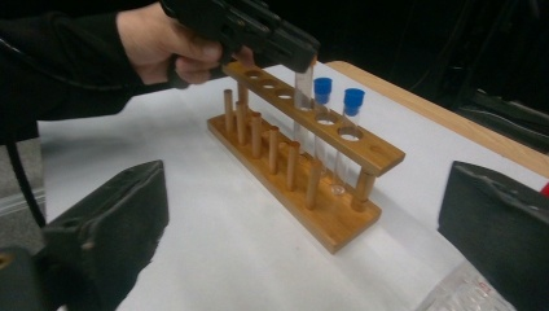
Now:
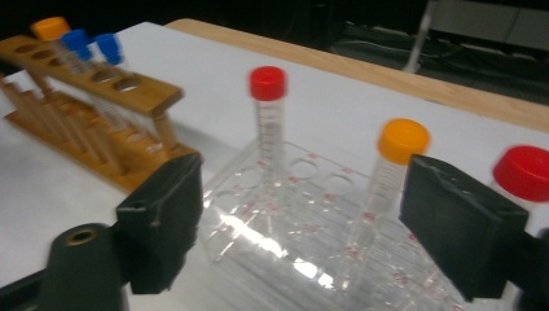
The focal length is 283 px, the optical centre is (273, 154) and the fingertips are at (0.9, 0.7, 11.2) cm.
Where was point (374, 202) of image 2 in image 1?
out of view
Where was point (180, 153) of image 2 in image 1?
[366, 208]
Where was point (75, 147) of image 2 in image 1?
[269, 166]
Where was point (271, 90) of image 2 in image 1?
out of view
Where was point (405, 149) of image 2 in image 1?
out of view
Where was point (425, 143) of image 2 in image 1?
out of view
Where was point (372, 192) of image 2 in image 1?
out of view
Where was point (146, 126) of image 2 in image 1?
[341, 170]
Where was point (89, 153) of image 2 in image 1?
[280, 176]
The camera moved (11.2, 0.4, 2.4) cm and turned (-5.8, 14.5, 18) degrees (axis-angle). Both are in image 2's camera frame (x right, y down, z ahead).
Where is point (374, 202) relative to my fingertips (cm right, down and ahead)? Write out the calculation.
Match in image 1: out of view, so can't triangulate
Estimated depth ≈ 15.2 cm
Right of the camera = (x - centre x) · depth / focal length = (374 - 273) · 15.2 / 283 = 5.4 cm
Down from the camera = (y - centre y) · depth / focal length = (202 - 154) · 15.2 / 283 = 2.6 cm
From the fingertips = (right, down, depth) - fingertips = (5.4, 2.6, 15.2) - (0.9, 0.7, 11.2) = (4.5, 1.9, 4.0) cm
Between the fingers? no
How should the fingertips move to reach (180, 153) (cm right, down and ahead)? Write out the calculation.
Match in image 1: (366, 208)
Lens distortion: small
Corrected for the turn = (366, 208) rotated by (5.8, -14.5, -18) degrees = (299, 159)
Shift in x = 299 - 180 = 119 px
Pixels from centre = 299 - 273 = 26 px
Depth = (focal length · move right - pixels from centre · move ahead) / shift = (283 · 11.2 - 26 · 2.4) / 119 = (3169.6 - 62.4) / 119 = 3107.2 / 119 = 26.1 cm
Right of the camera = (x - centre x) · depth / focal length = (180 - 273) · 26.1 / 283 = -8.6 cm
Down from the camera = (y - centre y) · depth / focal length = (153 - 154) · 26.1 / 283 = -0.1 cm
From the fingertips = (right, down, depth) - fingertips = (-8.6, -0.1, 26.1) - (0.9, 0.7, 11.2) = (-9.5, -0.8, 14.9) cm
Between the fingers? no
